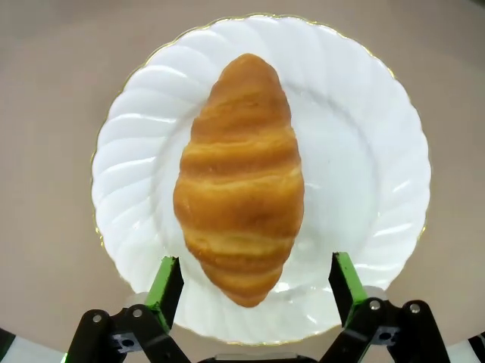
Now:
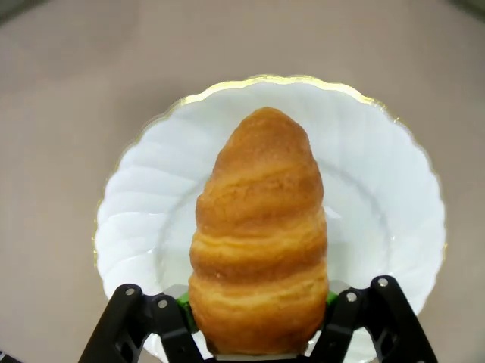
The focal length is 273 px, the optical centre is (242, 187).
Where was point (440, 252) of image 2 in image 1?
[427, 186]
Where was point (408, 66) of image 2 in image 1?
[386, 17]
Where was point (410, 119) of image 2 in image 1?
[389, 61]
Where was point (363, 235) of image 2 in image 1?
[351, 163]
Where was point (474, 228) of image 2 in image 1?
[457, 172]
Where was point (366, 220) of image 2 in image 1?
[354, 148]
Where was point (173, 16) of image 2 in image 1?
out of view
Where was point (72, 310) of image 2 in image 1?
[60, 262]
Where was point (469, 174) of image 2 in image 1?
[449, 118]
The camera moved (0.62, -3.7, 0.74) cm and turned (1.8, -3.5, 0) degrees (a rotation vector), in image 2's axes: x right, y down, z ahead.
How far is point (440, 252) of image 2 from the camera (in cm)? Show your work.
Same point in image 1: (427, 186)
Lens distortion: too large to triangulate
Depth by eye: about 13.9 cm
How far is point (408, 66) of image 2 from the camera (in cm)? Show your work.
Same point in image 1: (386, 17)
Lens distortion: too large to triangulate
Depth by eye: about 12.7 cm
